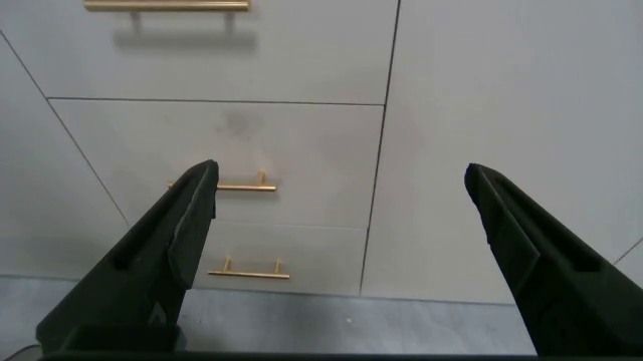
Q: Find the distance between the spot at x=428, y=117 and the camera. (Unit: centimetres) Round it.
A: 41 cm.
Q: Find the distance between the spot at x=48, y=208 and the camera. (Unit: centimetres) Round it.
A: 57 cm.
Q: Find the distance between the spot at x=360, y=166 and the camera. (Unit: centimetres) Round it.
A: 47 cm.
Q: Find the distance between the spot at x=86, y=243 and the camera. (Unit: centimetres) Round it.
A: 65 cm.
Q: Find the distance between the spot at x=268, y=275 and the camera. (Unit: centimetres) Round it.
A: 62 cm.
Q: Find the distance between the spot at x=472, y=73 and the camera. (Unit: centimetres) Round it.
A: 37 cm.
